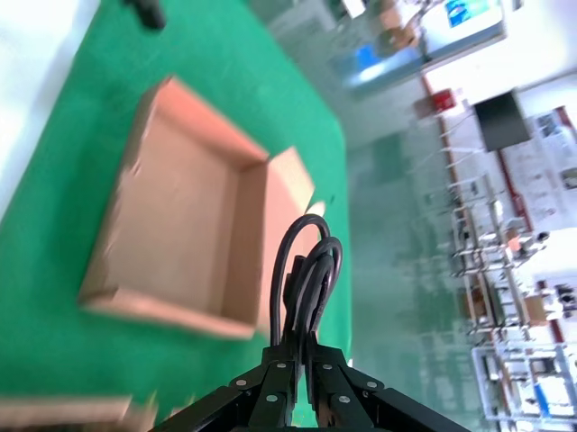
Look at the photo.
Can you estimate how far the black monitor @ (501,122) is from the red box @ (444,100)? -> approximately 1159 millimeters
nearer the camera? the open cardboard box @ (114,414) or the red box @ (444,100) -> the open cardboard box
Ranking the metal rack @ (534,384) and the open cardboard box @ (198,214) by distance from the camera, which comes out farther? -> the metal rack
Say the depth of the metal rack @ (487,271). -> approximately 4404 millimeters
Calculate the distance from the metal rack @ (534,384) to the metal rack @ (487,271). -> approximately 1309 millimeters
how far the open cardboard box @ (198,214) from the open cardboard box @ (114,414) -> approximately 232 millimeters
